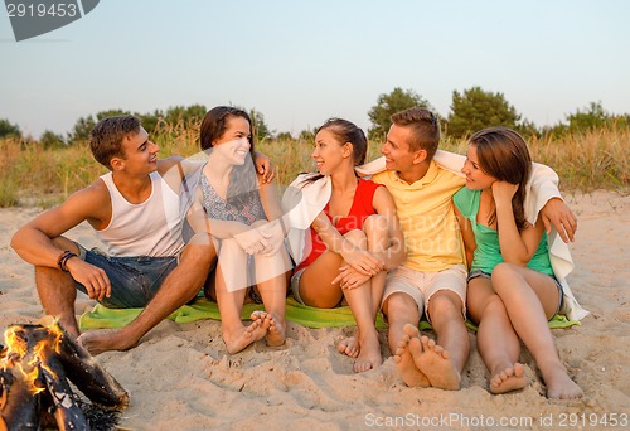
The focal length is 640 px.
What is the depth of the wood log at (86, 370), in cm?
239.4
